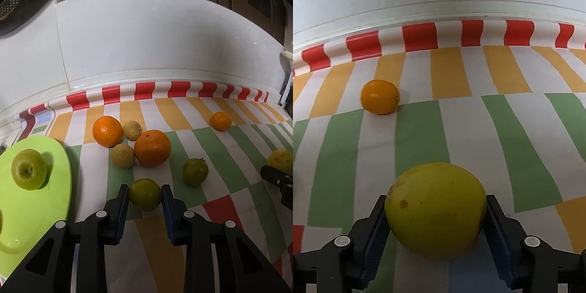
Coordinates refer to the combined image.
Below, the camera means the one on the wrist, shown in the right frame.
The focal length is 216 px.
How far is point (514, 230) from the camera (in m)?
0.076
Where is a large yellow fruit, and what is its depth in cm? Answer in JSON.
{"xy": [435, 209], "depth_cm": 7.9}
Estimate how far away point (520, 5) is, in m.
0.246
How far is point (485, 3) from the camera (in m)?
0.245
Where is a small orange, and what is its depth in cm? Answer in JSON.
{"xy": [380, 101], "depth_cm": 17.9}
